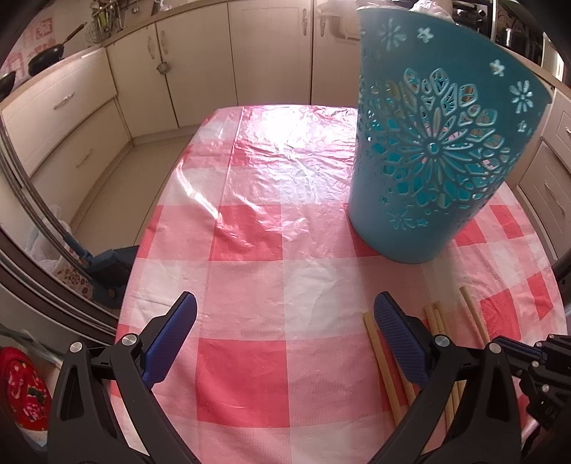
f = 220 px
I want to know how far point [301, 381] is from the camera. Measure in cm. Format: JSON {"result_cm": 10.5}
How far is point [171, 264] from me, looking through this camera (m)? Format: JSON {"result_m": 0.151}
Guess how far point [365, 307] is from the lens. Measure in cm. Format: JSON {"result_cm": 13.3}
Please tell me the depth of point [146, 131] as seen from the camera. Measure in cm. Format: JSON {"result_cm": 104.4}
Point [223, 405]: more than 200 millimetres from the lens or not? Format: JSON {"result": false}
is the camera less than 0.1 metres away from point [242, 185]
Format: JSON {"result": false}
